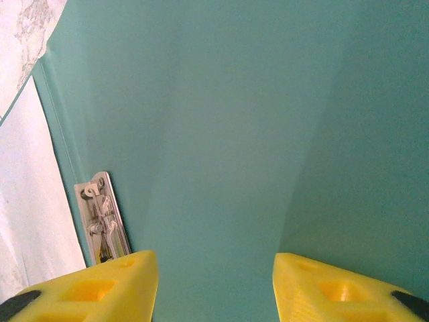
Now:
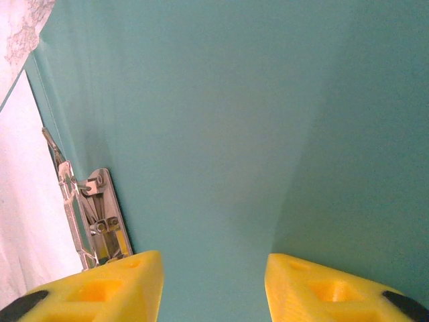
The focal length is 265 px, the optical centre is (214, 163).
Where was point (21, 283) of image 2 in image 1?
[24, 282]
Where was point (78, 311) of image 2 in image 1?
on the gripper
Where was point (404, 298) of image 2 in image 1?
on the gripper
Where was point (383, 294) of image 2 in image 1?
on the gripper
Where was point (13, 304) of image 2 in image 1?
on the gripper
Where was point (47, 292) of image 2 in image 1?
on the gripper
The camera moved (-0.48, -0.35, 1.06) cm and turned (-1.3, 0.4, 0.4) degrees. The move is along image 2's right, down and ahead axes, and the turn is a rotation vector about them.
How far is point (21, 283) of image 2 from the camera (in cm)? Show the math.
Match in image 1: (24, 282)
Lens distortion: small
Without the rotation = (24, 282) rotated by (1.3, -0.4, -0.4) degrees = (24, 277)
Parallax in y = 277 - 283 = -6 px, too small to triangulate
Depth ≈ 34.7 cm
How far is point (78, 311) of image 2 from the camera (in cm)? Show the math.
Match in image 1: it moves with the camera, so can't triangulate
Depth ≈ 5.8 cm
